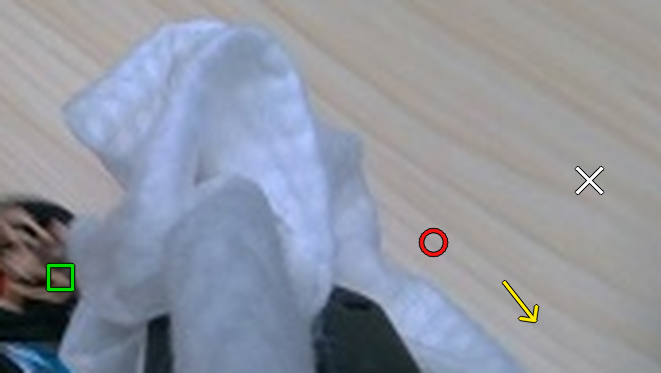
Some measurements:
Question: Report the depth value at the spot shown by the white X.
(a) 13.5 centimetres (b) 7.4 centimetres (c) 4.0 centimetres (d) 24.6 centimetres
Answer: (d)

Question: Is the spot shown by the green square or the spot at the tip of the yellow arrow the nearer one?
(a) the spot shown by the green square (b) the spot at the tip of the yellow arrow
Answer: (a)

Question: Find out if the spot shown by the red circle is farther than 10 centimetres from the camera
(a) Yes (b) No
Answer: (a)

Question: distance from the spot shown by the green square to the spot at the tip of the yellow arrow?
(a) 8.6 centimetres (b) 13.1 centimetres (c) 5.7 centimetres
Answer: (b)

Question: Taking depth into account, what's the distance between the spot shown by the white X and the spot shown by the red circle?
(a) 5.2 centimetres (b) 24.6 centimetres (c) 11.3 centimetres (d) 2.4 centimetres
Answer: (a)

